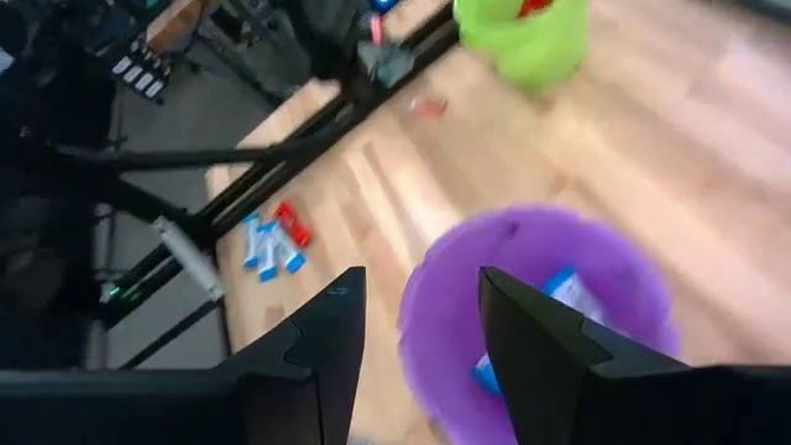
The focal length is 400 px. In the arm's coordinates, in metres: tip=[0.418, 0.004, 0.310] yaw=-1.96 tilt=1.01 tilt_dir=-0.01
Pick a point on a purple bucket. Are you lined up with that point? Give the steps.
Purple bucket: pixel (532, 240)
Spot straight below the gripper: (595, 403)
Offset right in the picture: about -0.009 m
Offset up in the picture: about 0.114 m
Picture right, in the arm's axes = (cos(yaw), sin(yaw)) = (cos(-1.96), sin(-1.96)) = (-0.379, -0.925)
Picture up, in the arm's axes = (-sin(yaw), cos(yaw)) = (0.925, -0.379)
Move = offset right * picture right + offset up * picture up = -0.009 * (-0.379, -0.925) + 0.114 * (0.925, -0.379) = (0.109, -0.035) m
New position = tip + move = (0.418, 0.004) + (0.109, -0.035) = (0.527, -0.031) m
Length of the move = sqrt(0.109^2 + (-0.035)^2) = 0.114 m
Lined up (within 0.02 m)? 0.114 >= 0.02, so no
